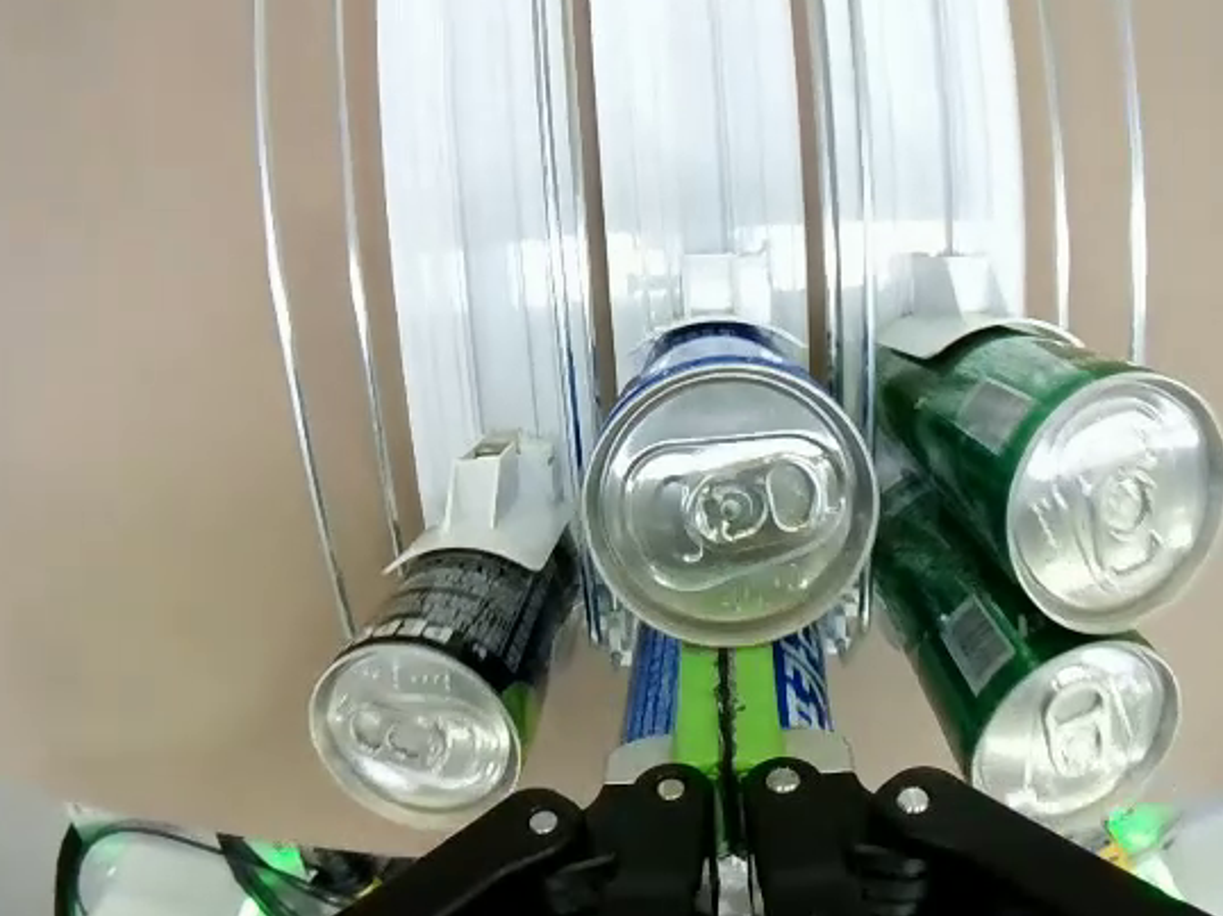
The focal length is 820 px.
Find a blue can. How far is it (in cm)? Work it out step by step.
Location: (733, 503)
Opposite edges: (659, 628), (803, 373)
Span in the image = √((803 - 659)² + (628 - 373)²) = 293 px
Physical span ≈ 5.0 cm
Depth = focal length × physical span / span in the image = 820 × 5.0 / 293 = 14.0 cm
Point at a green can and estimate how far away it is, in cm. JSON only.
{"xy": [1080, 462], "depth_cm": 13.6}
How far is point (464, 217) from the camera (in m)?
0.256
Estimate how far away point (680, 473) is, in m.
0.139
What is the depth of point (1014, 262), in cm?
25.6
